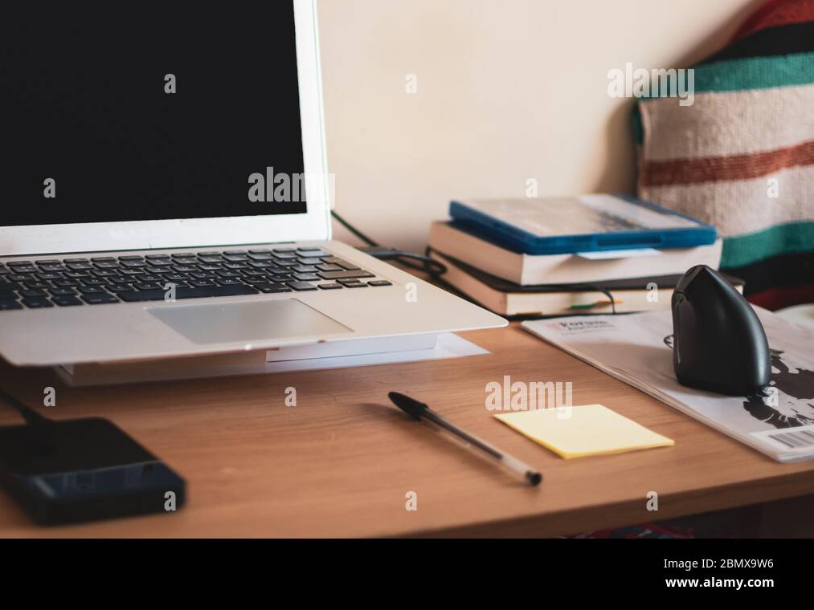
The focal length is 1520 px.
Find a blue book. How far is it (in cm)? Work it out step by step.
Position in the image: (579, 224)
Endpoints: (451, 217), (715, 230)
Span in pixels = √((715 − 451)² + (230 − 217)²) = 264 px
Real span ≈ 19.9 cm
Depth = focal length × real span ÷ span in pixels = 1520 × 19.9 ÷ 264 = 114.6 cm
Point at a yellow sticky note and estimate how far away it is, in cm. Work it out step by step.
Position in the image: (583, 429)
Endpoints: (496, 417), (673, 442)
Span in pixels = √((673 − 496)² + (442 − 417)²) = 179 px
Real span ≈ 10.2 cm
Depth = focal length × real span ÷ span in pixels = 1520 × 10.2 ÷ 179 = 86.6 cm
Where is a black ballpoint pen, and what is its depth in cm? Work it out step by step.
Position in the image: (473, 441)
Endpoints: (390, 393), (541, 480)
Span in pixels = √((541 − 390)² + (480 − 393)²) = 174 px
Real span ≈ 9.7 cm
Depth = focal length × real span ÷ span in pixels = 1520 × 9.7 ÷ 174 = 84.7 cm
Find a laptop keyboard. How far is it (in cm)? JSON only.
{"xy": [161, 278], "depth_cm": 96.8}
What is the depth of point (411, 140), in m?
1.26
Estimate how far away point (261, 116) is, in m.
1.07
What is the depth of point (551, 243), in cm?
108.9
